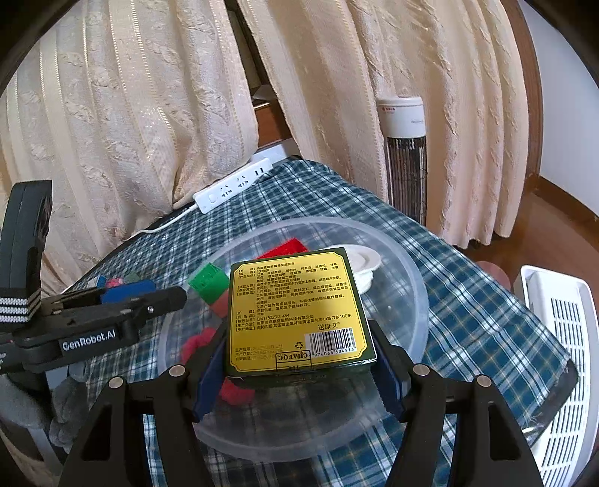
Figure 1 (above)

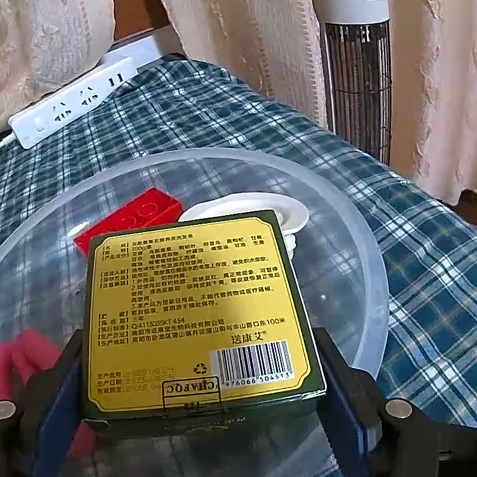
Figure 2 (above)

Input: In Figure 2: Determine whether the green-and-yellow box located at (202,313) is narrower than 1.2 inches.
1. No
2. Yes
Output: 1. No
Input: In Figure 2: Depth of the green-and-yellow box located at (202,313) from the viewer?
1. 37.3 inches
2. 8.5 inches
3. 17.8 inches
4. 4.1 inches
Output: 4. 4.1 inches
